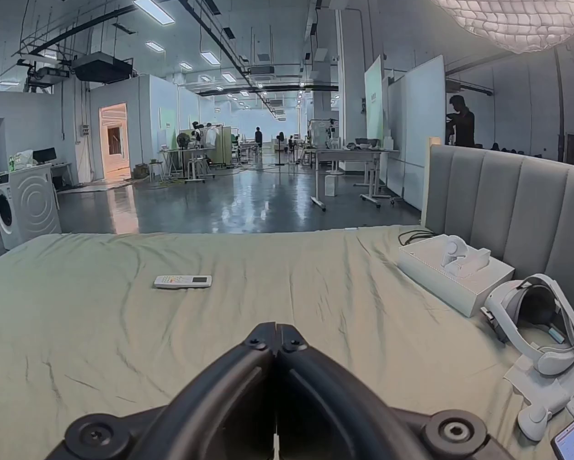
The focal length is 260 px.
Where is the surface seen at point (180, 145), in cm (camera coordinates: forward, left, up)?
(630.5, 283.3, 224.0)

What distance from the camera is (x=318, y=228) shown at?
2.607 meters

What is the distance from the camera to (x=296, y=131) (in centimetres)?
673.7

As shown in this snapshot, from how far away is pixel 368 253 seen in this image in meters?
0.833

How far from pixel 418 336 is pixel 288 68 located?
7.976 metres

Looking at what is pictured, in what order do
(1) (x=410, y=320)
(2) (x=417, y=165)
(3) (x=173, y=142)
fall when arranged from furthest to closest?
(3) (x=173, y=142), (2) (x=417, y=165), (1) (x=410, y=320)

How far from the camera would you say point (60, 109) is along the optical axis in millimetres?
4900

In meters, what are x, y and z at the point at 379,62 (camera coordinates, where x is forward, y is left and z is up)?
(3.269, -1.442, 2.504)

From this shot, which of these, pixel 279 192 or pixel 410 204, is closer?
pixel 410 204

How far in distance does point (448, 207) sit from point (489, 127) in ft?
24.189

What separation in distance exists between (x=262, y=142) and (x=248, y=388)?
6.972m

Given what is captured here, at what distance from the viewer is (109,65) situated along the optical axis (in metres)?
4.709

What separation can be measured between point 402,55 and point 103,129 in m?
8.451

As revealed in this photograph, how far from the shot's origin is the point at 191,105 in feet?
21.926

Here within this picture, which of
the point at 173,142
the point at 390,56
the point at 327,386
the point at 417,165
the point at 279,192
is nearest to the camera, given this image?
the point at 327,386

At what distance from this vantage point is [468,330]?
0.442 metres

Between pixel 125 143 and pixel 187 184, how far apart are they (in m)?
3.142

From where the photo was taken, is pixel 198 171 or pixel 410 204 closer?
pixel 410 204

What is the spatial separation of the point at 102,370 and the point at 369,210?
10.432 ft

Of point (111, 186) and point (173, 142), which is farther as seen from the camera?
point (173, 142)

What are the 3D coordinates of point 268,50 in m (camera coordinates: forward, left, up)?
(6.492, 0.492, 5.301)

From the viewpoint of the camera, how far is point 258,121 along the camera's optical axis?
21.846 ft

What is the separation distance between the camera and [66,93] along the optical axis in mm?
4827
